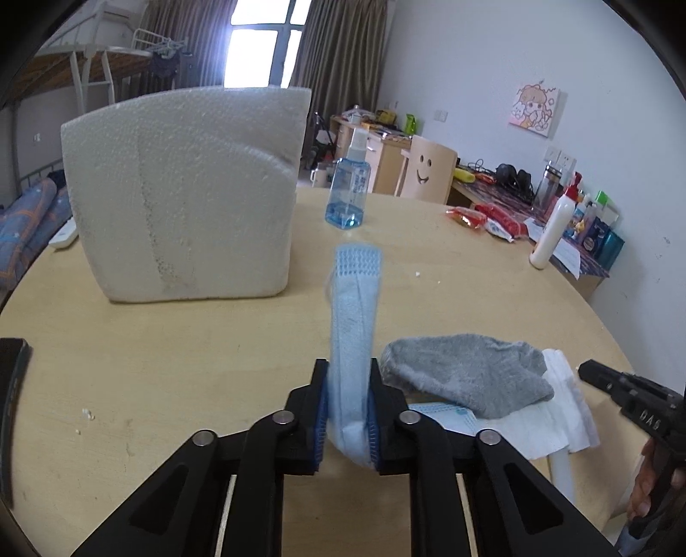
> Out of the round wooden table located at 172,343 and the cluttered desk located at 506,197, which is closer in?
the round wooden table
